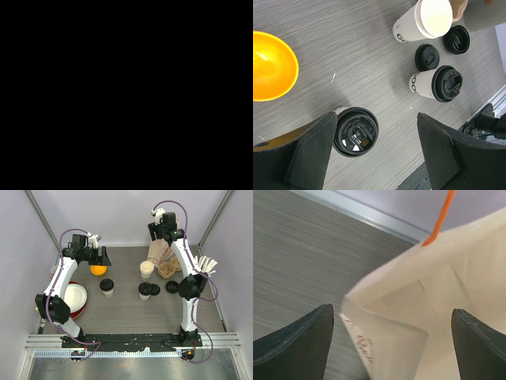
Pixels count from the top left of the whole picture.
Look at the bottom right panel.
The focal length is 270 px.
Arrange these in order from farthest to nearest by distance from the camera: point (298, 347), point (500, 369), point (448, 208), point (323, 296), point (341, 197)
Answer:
point (341, 197) → point (323, 296) → point (448, 208) → point (298, 347) → point (500, 369)

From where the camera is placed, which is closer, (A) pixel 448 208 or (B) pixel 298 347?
(B) pixel 298 347

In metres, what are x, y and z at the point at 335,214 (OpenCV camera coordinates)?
(-0.074, -0.120, 0.451)

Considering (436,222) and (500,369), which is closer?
(500,369)

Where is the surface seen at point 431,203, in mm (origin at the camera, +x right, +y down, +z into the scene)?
(79, -124, 393)

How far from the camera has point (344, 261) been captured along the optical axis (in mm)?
436

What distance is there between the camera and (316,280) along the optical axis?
16.71 inches

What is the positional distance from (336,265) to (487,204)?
0.244 m

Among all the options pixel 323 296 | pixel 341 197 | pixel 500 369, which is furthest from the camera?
pixel 341 197

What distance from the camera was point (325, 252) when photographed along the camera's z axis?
1.430 feet

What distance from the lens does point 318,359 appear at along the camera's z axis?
126mm

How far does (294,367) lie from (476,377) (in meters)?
0.069

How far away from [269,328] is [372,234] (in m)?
0.218

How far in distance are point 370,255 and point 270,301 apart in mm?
170

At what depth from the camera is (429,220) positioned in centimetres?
44.3

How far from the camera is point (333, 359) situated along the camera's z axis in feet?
1.327

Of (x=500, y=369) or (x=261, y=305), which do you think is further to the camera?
(x=261, y=305)

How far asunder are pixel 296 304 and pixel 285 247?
0.304ft

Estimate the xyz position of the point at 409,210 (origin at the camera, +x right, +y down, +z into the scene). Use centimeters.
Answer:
(5.0, -12.4, 43.7)

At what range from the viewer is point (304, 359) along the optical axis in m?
0.106

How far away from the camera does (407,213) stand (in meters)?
0.446

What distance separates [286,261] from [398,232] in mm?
189

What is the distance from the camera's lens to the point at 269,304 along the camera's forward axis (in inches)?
16.05
